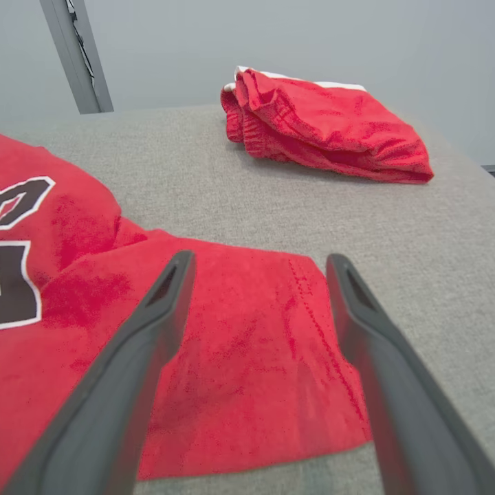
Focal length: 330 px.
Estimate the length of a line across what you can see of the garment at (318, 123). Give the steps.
True size ≈ 17.6 cm
Endpoints: (222, 106), (423, 142)
Size in the image = sqrt((423 - 222)^2 + (142 - 106)^2) = 204 px
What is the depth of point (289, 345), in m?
0.147
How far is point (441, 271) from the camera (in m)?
0.194
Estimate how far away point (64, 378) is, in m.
0.128
